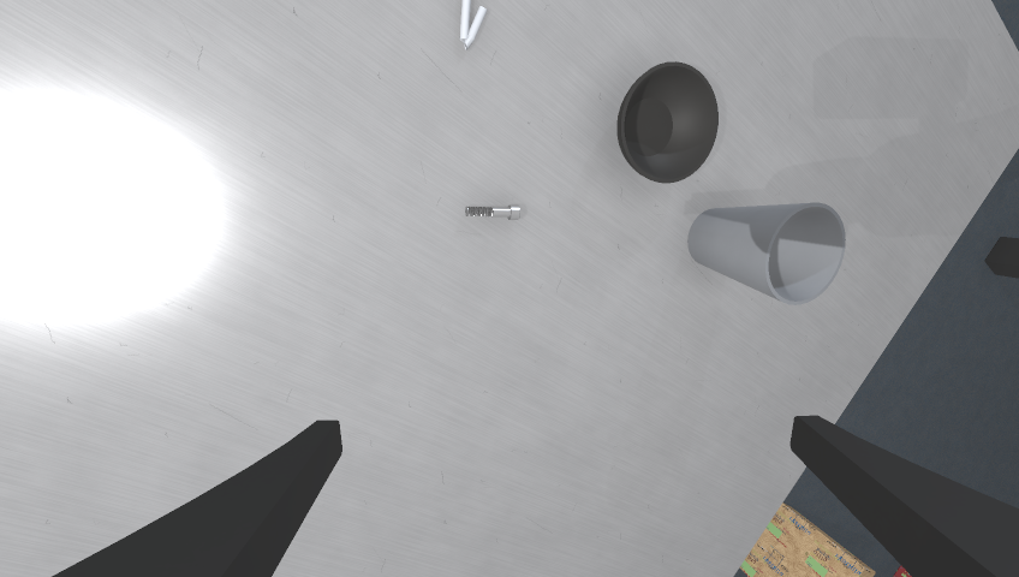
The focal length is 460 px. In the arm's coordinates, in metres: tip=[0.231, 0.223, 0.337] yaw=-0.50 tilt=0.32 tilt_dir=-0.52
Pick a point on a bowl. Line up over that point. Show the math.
Bowl: pixel (668, 123)
Where the gripper would land: (407, 235)
Offset right in the picture ~ 0.232 m
Offset up in the picture ~ 0.086 m
Picture right, in the arm's axes = (cos(yaw), sin(yaw)) = (cos(-0.50), sin(-0.50)) = (0.878, -0.479)
Picture up, in the arm's axes = (-sin(yaw), cos(yaw)) = (0.479, 0.878)
Move = offset right * picture right + offset up * picture up = 0.232 * (0.878, -0.479) + 0.086 * (0.479, 0.878) = (0.245, -0.036) m
New position = tip + move = (0.231, 0.223) + (0.245, -0.036) = (0.476, 0.187) m
Length of the move = sqrt(0.245**2 + (-0.036)**2) = 0.248 m
Lined up to begin with (within 0.02 m)? 0.248 >= 0.02, so no
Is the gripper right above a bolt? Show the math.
Bolt: pixel (507, 212)
Where the gripper would land: (407, 235)
Offset right in the picture ~ 0.080 m
Offset up in the picture ~ 0.015 m
Picture right, in the arm's axes = (cos(yaw), sin(yaw)) = (cos(-0.50), sin(-0.50)) = (0.878, -0.479)
Picture up, in the arm's axes = (-sin(yaw), cos(yaw)) = (0.479, 0.878)
Move = offset right * picture right + offset up * picture up = 0.080 * (0.878, -0.479) + 0.015 * (0.479, 0.878) = (0.077, -0.025) m
New position = tip + move = (0.231, 0.223) + (0.077, -0.025) = (0.308, 0.198) m
Length of the move = sqrt(0.077**2 + (-0.025)**2) = 0.081 m
Lined up (within 0.02 m)? 0.081 >= 0.02, so no
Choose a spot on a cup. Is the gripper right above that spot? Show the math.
Cup: pixel (793, 251)
Where the gripper would land: (407, 235)
Offset right in the picture ~ 0.326 m
Offset up in the picture ~ -0.026 m
Picture right, in the arm's axes = (cos(yaw), sin(yaw)) = (cos(-0.50), sin(-0.50)) = (0.878, -0.479)
Picture up, in the arm's axes = (-sin(yaw), cos(yaw)) = (0.479, 0.878)
Move = offset right * picture right + offset up * picture up = 0.326 * (0.878, -0.479) + (-0.026) * (0.479, 0.878) = (0.274, -0.179) m
New position = tip + move = (0.231, 0.223) + (0.274, -0.179) = (0.505, 0.044) m
Length of the move = sqrt(0.274**2 + (-0.179)**2) = 0.327 m
Lined up (within 0.02 m)? 0.327 >= 0.02, so no
